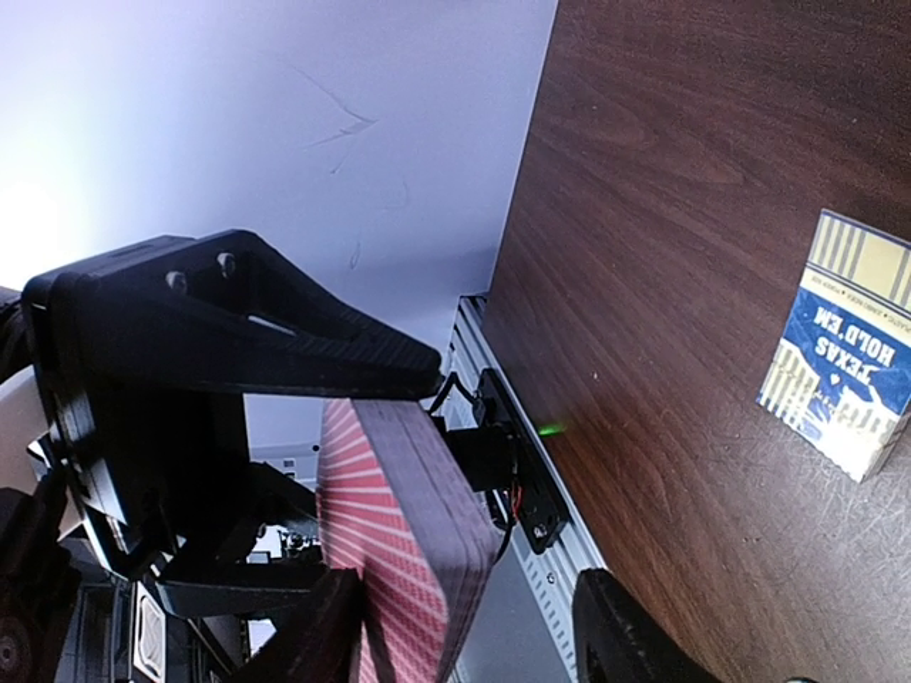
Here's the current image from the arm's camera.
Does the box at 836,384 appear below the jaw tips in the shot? Nope.
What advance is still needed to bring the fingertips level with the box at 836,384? Still 6.8cm.
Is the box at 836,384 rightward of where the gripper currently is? Yep.
